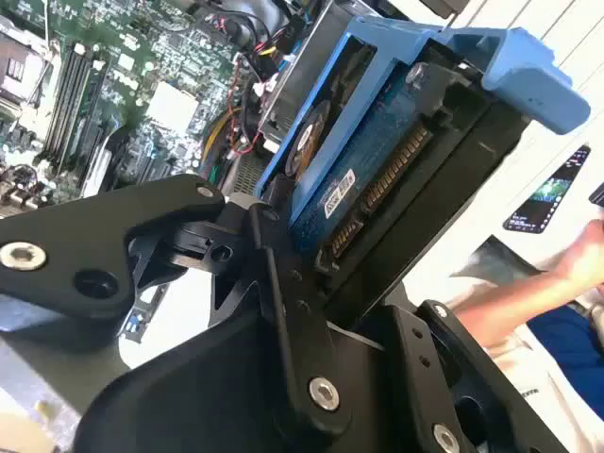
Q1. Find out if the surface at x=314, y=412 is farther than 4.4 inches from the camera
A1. No.

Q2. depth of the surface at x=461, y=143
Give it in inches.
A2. Maybe 3.5 inches.

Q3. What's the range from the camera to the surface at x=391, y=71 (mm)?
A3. Somewhere near 115 millimetres.

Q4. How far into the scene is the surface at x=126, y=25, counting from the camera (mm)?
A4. Roughly 373 millimetres from the viewpoint.

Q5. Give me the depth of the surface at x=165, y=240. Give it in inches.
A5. Roughly 4.1 inches.

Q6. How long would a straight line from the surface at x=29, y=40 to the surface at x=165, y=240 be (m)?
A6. approx 0.405 metres

